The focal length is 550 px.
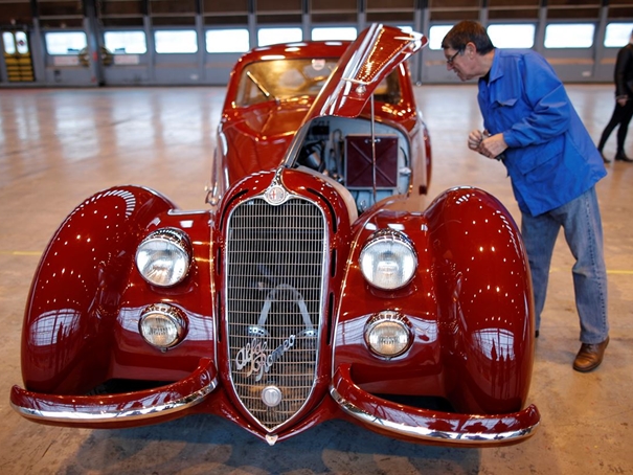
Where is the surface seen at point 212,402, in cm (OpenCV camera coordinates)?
(-39, 62, 207)

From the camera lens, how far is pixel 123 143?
939cm

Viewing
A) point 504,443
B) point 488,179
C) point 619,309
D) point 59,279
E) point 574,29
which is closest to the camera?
point 504,443

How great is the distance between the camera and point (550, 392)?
2696mm

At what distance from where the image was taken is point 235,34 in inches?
850

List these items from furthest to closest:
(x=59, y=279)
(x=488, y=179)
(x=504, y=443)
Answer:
(x=488, y=179), (x=59, y=279), (x=504, y=443)

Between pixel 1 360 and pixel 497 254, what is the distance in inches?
105

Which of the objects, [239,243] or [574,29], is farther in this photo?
[574,29]

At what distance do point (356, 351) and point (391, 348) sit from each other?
14 centimetres

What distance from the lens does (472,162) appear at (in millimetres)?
7696

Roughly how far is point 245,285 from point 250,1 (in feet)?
69.6

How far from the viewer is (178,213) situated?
8.44 ft

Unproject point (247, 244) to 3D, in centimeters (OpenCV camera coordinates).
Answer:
(-26, 3, 209)

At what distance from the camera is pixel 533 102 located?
2552 millimetres

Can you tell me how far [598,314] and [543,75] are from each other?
49.1 inches

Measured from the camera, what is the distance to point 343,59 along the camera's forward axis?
9.43 ft

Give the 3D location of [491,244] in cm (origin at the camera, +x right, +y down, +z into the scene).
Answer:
(67, 3, 210)

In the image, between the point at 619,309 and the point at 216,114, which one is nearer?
the point at 619,309

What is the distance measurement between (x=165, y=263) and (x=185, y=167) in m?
5.59

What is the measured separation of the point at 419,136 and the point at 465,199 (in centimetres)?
184

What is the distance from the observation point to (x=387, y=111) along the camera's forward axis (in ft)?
12.9

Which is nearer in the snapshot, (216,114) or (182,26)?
(216,114)

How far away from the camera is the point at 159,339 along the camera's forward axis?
206 cm
